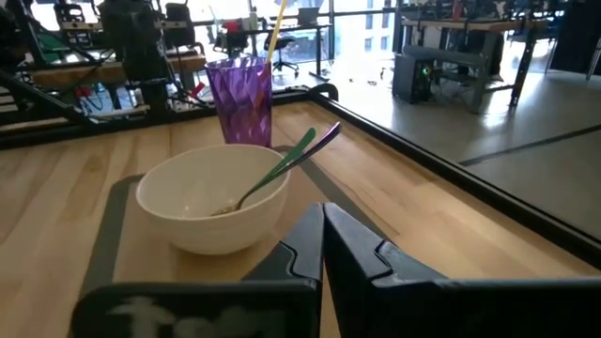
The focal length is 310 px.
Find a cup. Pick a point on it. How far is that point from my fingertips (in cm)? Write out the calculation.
Where the fingertips would meet: at (328, 217), depth ≈ 10.9 cm
Cup: at (238, 75), depth ≈ 38.3 cm
Ahead = object depth − fingertip depth = 38.3 − 10.9 = 27.4 cm
Right of the fingertips ≈ -8.6 cm
Down from the fingertips ≈ -13.2 cm
Straight-line distance = √(ahead² + right² + down²) = √(27.4² + (-8.6)² + (-13.2)²) = 31.6 cm
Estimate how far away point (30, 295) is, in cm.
27.3
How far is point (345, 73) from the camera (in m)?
4.53
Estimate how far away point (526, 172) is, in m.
1.97
